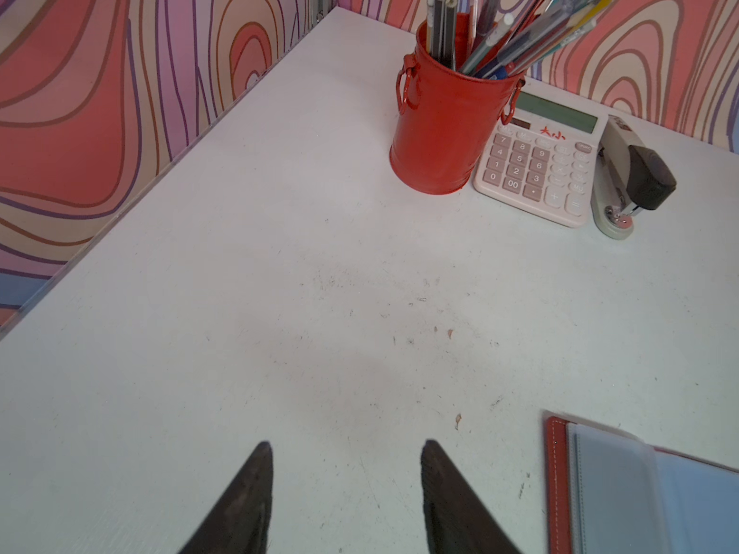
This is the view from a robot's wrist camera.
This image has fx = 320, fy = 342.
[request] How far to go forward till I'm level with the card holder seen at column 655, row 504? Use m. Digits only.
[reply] 0.065
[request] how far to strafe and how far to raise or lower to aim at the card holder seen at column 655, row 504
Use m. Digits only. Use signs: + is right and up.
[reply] +0.208, -0.135
